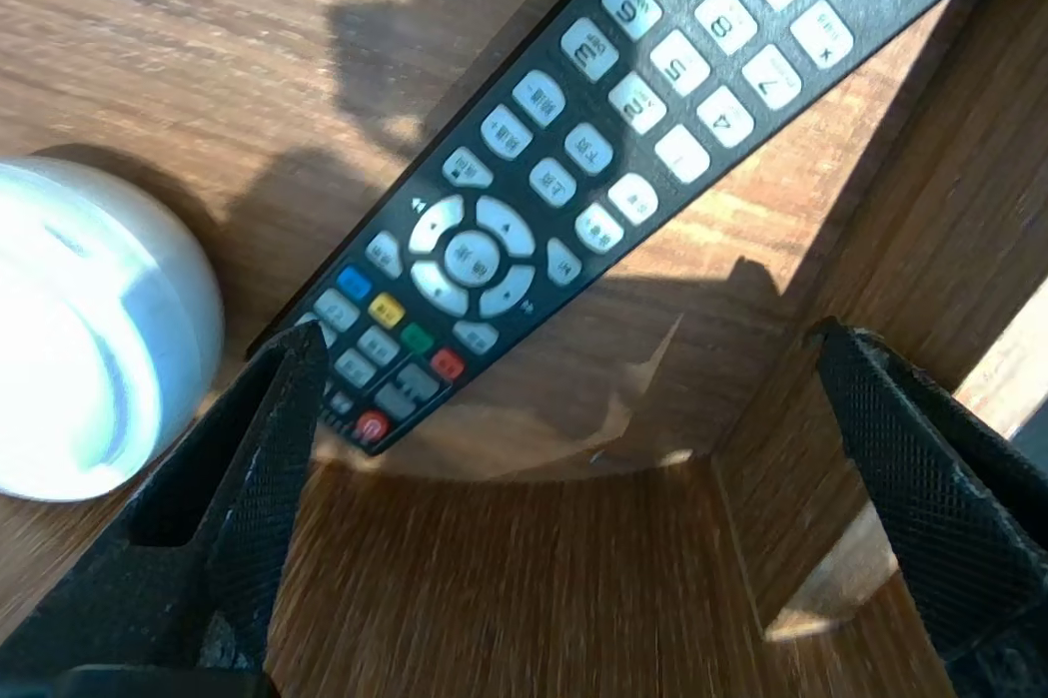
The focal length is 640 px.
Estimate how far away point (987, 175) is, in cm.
11.1
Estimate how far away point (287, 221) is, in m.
0.171
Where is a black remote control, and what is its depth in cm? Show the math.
Pixel: (593, 150)
Edges: (517, 49), (660, 225)
Span in the image = sqrt((660 - 517)**2 + (225 - 49)**2) = 227 px
Physical span ~ 4.7 cm
Depth = focal length * physical span / span in the image = 640 * 4.7 / 227 = 13.3 cm
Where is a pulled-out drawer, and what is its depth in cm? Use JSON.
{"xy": [911, 209], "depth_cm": 12.9}
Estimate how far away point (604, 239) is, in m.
0.141
